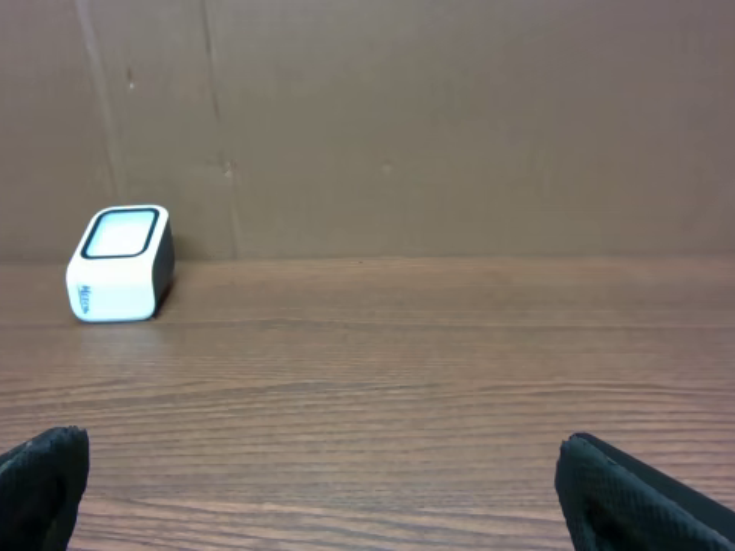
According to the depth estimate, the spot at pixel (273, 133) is 58 cm from the camera.
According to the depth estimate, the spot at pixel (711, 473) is 33 cm from the camera.
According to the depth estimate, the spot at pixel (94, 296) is 48 cm from the camera.
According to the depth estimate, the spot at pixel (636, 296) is 54 cm from the camera.
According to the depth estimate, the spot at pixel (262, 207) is 61 cm from the camera.
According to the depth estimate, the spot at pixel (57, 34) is 53 cm from the camera.
